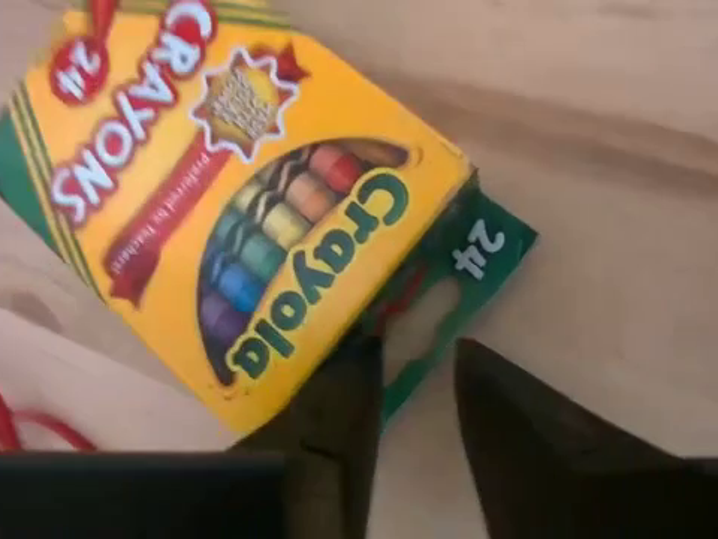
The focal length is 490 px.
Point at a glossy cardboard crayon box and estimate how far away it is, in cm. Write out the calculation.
Position in the image: (234, 186)
Edges: (103, 300), (313, 39)
Size in the image = sqrt((313 - 103)^2 + (300 - 39)^2) = 335 px
True size ≈ 6.6 cm
Distance = focal length * true size / size in the image = 490 * 6.6 / 335 = 9.7 cm
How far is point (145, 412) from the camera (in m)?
0.13
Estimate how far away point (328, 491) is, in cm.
5.1
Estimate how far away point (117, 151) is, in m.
0.10
